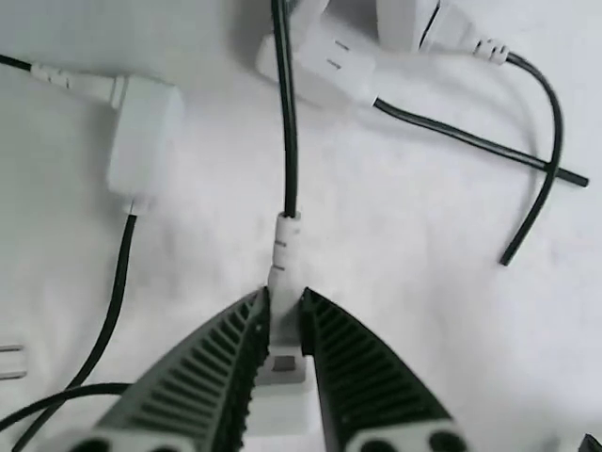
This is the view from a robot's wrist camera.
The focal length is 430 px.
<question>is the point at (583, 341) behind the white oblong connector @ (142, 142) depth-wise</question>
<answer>yes</answer>
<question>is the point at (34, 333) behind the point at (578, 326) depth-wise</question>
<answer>no</answer>
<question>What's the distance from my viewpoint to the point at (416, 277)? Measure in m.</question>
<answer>0.227 meters</answer>
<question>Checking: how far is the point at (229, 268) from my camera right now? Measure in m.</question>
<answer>0.210 meters</answer>
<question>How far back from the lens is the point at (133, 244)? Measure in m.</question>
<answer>0.202 meters</answer>
